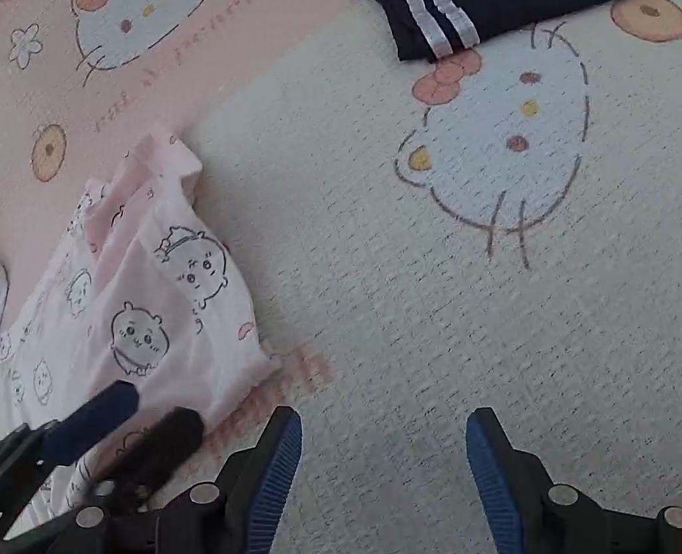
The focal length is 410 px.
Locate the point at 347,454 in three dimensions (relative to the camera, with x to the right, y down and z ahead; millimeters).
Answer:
(2, 89, 190)

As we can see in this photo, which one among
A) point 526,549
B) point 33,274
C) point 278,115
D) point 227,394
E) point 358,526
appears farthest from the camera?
point 33,274

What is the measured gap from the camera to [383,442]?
0.184 meters

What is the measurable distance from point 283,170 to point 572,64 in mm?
202

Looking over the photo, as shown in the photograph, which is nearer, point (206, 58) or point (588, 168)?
point (588, 168)

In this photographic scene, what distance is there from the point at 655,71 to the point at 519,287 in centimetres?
17.1

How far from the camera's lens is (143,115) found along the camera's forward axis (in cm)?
34.6

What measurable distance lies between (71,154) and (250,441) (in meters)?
0.353

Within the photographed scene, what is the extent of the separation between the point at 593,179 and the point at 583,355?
9.3 centimetres

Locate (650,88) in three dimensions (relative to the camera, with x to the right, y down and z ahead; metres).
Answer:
(0.179, -0.120, 0.170)

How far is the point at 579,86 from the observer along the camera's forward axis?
0.190 meters

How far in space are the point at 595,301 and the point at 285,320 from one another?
0.544 feet

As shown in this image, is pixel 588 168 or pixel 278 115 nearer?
pixel 588 168

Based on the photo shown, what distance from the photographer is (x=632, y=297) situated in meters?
0.153

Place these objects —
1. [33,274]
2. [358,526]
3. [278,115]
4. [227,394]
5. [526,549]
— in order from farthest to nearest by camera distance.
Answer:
[33,274] → [278,115] → [227,394] → [358,526] → [526,549]

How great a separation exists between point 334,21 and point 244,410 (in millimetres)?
316

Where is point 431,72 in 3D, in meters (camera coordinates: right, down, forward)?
(0.056, -0.137, 0.241)

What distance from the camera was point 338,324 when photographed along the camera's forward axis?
21.6cm

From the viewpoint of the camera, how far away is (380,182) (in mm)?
234

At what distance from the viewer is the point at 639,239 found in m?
0.159

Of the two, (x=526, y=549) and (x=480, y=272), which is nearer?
(x=526, y=549)

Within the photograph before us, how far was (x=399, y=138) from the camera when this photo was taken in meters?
0.239

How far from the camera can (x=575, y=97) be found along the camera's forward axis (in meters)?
0.190
